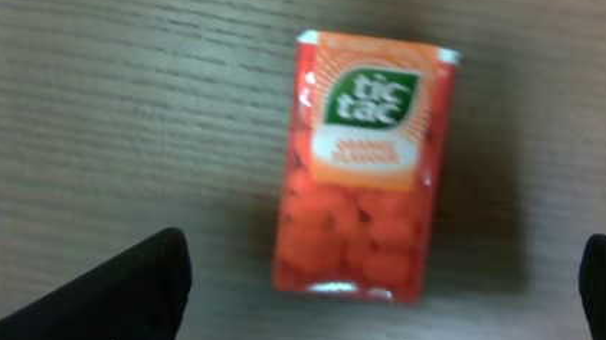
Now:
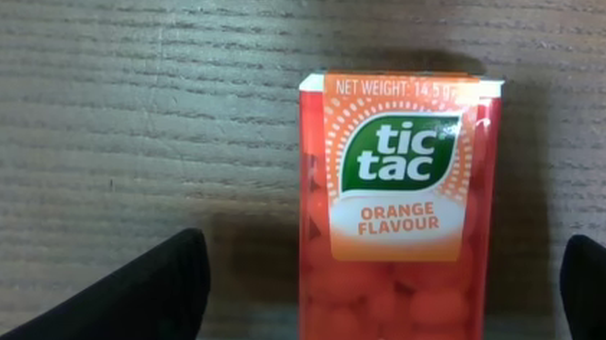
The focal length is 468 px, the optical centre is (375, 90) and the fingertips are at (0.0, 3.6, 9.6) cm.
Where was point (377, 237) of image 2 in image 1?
[347, 165]
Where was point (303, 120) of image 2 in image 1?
[298, 65]
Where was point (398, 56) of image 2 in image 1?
[380, 29]
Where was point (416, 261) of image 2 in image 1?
[377, 188]
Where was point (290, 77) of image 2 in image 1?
[290, 37]
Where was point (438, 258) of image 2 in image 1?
[395, 188]
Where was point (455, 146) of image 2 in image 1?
[415, 98]
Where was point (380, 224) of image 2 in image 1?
[351, 154]
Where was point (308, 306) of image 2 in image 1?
[287, 224]
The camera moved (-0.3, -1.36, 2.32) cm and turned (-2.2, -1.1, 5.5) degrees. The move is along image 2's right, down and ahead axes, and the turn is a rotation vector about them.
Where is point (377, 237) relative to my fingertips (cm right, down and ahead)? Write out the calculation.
Match in image 1: (347, 165)
Lens distortion: small
Without the rotation = (347, 165) rotated by (2.2, 1.1, -5.5) degrees = (363, 149)
Shift in y = 149 - 237 = -88 px
Pixels from centre = 149 - 90 = 59 px
Depth = (focal length * move down - pixels from centre * move ahead) / shift = (468 * (-1.36) - 59 * 2.32) / (-88) = (-636.48 - 136.88) / (-88) = -773.36 / (-88) = 8.8 cm
Right of the camera = (x - centre x) * depth / focal length = (377 - 375) * 8.8 / 468 = 0.0 cm
Down from the camera = (y - centre y) * depth / focal length = (237 - 90) * 8.8 / 468 = 2.8 cm
Offset = (right, down, depth) - fingertips = (0.0, 2.8, 8.8) - (0.0, 3.6, 9.6) = (0.0, -0.8, -0.8) cm
Between the fingers? maybe
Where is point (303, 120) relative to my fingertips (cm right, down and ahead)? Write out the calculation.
Match in image 1: (298, 65)
Lens distortion: small
Without the rotation = (298, 65) rotated by (2.2, 1.1, -5.5) degrees = (304, 54)
Shift in y = 54 - 120 = -66 px
Pixels from centre = 54 - 90 = -36 px
Depth = (focal length * move down - pixels from centre * move ahead) / shift = (468 * (-1.36) - (-36) * 2.32) / (-66) = (-636.48 - (-83.52)) / (-66) = -552.96 / (-66) = 8.4 cm
Right of the camera = (x - centre x) * depth / focal length = (303 - 375) * 8.4 / 468 = -1.3 cm
Down from the camera = (y - centre y) * depth / focal length = (120 - 90) * 8.4 / 468 = 0.5 cm
Offset = (right, down, depth) - fingertips = (-1.3, 0.5, 8.4) - (0.0, 3.6, 9.6) = (-1.3, -3.1, -1.2) cm
Between the fingers? no
